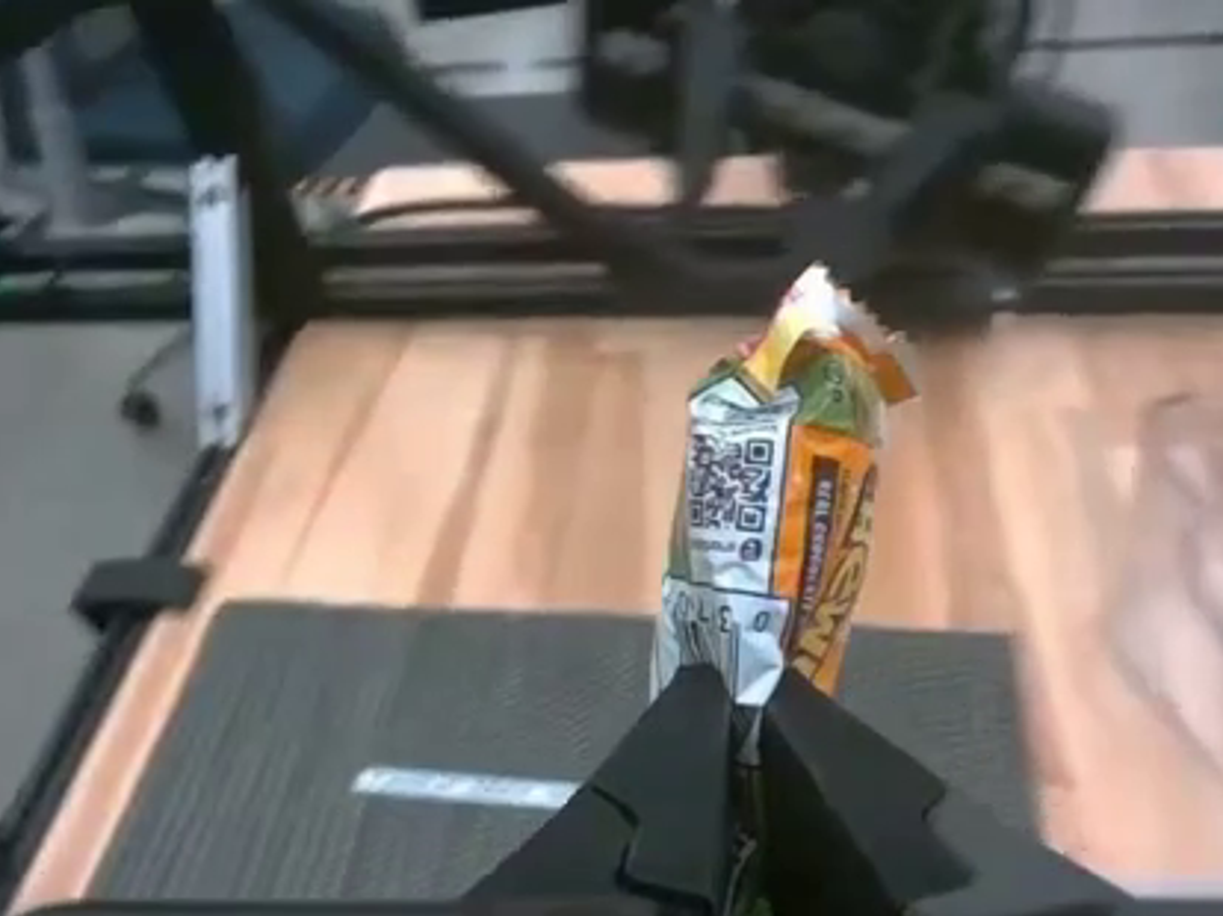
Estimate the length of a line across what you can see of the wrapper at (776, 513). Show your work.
Real size ≈ 2.3 cm
Edge pixels: (681, 488), (869, 538)
Apparent size = √((869 − 681)² + (538 − 488)²) = 195 px
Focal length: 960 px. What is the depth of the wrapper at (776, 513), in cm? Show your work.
Depth = focal length × real size / apparent size = 960 × 2.3 / 195 = 11.3 cm
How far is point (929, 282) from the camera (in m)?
0.53
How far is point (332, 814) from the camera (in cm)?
38.3
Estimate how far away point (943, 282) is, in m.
0.53
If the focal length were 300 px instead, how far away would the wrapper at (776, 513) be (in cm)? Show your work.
Depth = focal length × real size / apparent size = 300 × 2.3 / 195 = 3.5 cm
